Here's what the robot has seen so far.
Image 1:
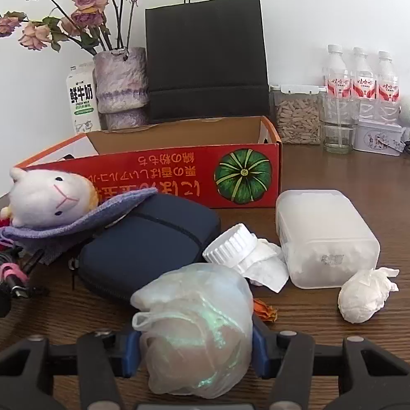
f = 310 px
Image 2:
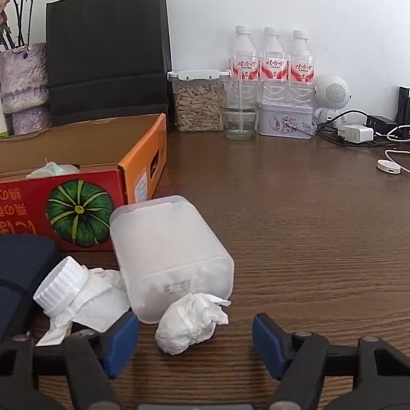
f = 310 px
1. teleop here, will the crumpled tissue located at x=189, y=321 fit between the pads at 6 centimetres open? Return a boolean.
True
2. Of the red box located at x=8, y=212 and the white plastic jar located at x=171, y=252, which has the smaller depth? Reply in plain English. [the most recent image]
Pretty sure it's the white plastic jar.
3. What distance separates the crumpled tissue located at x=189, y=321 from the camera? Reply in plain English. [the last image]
It's roughly 15.9 centimetres from the lens.
